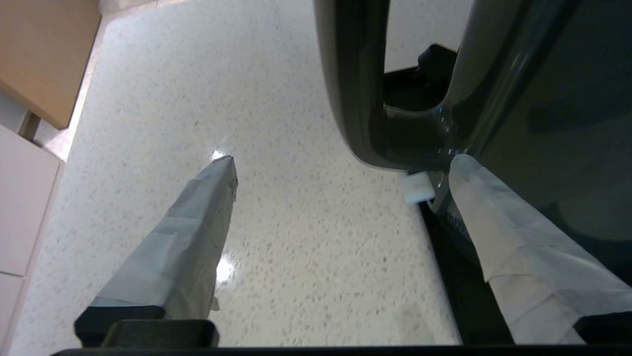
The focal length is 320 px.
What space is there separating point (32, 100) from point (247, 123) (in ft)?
5.854

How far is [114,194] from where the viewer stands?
0.306 meters

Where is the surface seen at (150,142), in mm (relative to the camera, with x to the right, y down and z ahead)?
(-169, -41, 329)

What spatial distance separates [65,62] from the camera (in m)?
1.799

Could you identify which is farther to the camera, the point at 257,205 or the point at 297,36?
the point at 297,36

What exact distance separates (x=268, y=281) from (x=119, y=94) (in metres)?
0.296

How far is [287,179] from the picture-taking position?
0.277 m

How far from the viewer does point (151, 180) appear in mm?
305

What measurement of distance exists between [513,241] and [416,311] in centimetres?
14.4

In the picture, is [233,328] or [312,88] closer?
[233,328]

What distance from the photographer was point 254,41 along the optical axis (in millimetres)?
371

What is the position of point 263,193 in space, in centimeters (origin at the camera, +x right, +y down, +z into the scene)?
(-4.4, 1.0, 27.5)

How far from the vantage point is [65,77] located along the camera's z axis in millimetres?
1767

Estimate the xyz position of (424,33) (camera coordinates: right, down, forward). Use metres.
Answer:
(0.112, -0.151, 0.327)

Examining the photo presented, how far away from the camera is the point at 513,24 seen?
0.094 m

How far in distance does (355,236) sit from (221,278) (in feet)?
0.352

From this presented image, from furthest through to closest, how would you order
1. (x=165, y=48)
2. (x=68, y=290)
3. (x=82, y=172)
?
1. (x=165, y=48)
2. (x=82, y=172)
3. (x=68, y=290)

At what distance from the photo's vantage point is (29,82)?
1537 mm

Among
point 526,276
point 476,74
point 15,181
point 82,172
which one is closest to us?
point 526,276

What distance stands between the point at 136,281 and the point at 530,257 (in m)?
0.095

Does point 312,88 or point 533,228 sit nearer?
point 533,228

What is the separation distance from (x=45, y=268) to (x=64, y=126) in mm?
1749

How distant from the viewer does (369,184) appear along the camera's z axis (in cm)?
26.1
